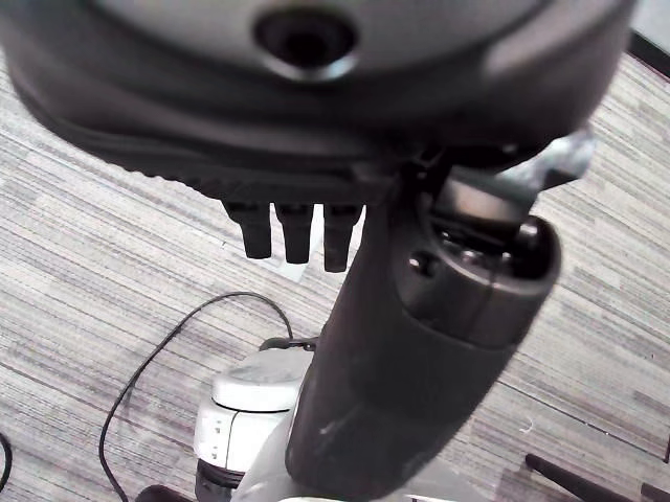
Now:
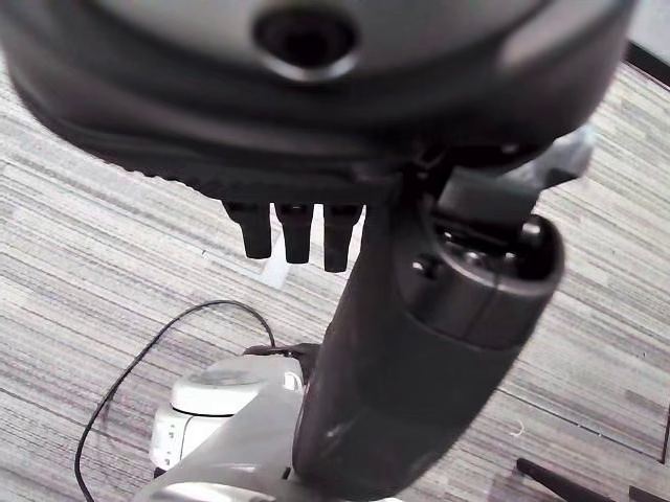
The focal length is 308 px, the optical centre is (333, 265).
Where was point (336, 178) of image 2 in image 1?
on the gripper
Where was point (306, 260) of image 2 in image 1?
on the gripper
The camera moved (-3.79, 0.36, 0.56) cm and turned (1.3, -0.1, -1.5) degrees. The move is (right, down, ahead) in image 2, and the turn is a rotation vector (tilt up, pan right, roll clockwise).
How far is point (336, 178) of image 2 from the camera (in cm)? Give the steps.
Same point in image 1: it moves with the camera, so can't triangulate
Estimated depth ≈ 6.0 cm
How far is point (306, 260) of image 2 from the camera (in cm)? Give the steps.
Same point in image 1: it moves with the camera, so can't triangulate
Estimated depth ≈ 8.3 cm
